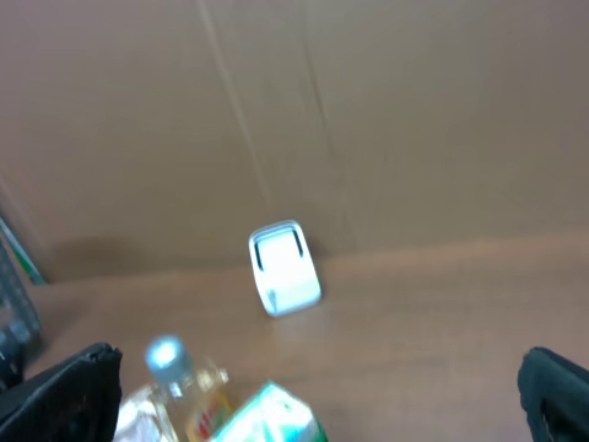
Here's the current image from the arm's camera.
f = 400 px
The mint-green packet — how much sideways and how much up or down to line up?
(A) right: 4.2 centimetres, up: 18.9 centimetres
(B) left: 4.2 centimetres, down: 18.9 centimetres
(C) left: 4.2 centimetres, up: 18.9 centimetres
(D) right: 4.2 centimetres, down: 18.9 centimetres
B
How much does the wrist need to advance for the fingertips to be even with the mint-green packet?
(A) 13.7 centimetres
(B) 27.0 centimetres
A
